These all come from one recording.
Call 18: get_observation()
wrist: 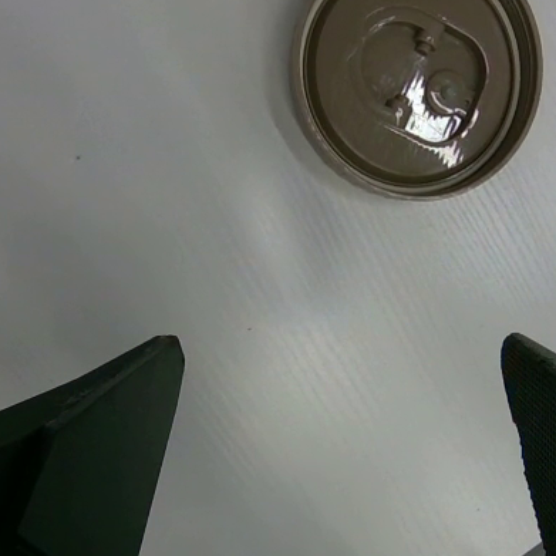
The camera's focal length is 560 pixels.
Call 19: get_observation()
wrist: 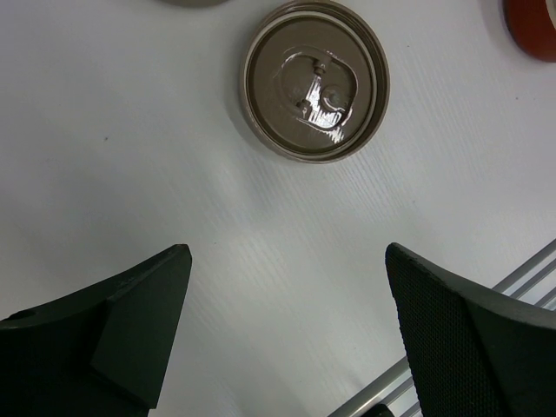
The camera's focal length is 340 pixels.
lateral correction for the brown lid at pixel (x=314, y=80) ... Right 2.2cm.
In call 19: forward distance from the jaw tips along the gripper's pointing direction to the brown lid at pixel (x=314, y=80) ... 16.0cm.
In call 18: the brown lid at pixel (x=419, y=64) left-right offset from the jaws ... Right 3.7cm.
